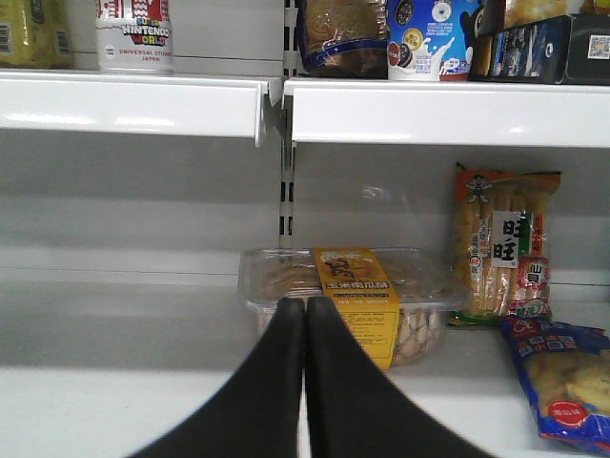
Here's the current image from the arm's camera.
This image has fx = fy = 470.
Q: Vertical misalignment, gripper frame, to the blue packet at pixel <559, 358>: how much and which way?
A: Down 23 cm.
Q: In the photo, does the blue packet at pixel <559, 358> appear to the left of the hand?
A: No.
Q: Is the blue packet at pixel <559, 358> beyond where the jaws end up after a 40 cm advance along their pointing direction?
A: No.
